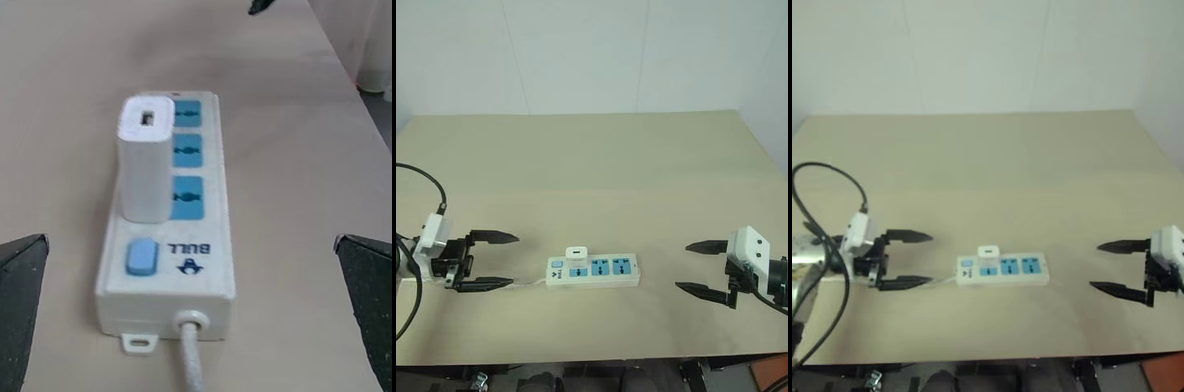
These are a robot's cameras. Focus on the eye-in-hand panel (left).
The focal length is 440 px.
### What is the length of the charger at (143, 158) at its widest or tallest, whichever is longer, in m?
My estimate is 0.057 m.

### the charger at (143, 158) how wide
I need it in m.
Maybe 0.022 m.

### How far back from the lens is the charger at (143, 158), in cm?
17.9 cm, roughly.

